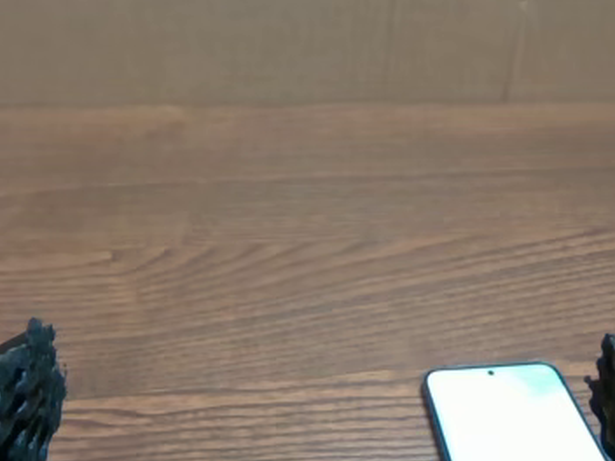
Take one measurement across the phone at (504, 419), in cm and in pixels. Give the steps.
True size ~ 7.5 cm
Edges: (434, 419), (584, 419)
Apparent size = 584 - 434 = 150 px
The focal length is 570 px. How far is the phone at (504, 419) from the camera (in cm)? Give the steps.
Distance from the camera = focal length * true size / apparent size = 570 * 7.5 / 150 = 28.5 cm
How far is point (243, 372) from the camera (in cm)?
30.3
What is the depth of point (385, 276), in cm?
37.9
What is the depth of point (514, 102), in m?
0.660
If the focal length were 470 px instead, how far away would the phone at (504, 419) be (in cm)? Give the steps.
Distance from the camera = focal length * true size / apparent size = 470 * 7.5 / 150 = 23.5 cm
